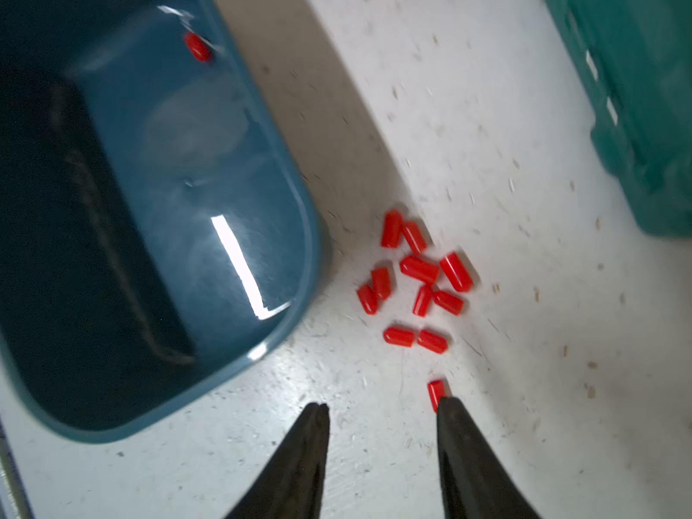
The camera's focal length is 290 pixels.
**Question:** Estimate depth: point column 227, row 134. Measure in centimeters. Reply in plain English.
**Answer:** Relative to the camera, point column 227, row 134 sits at a depth of 20.5cm.

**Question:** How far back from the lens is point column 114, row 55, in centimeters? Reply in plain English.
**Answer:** The picture puts point column 114, row 55 at a depth of 22.1cm.

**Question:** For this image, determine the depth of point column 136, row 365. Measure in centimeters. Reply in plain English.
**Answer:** From the lens, point column 136, row 365 is about 20.2cm away.

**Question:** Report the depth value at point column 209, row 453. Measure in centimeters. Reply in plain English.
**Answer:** The picture puts point column 209, row 453 at a depth of 20.7cm.

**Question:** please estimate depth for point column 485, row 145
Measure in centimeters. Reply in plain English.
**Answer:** By my estimate, point column 485, row 145 is 17.3cm from the camera.

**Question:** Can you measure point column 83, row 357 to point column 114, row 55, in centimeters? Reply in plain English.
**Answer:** The distance from point column 83, row 357 to point column 114, row 55 is 19.0cm.

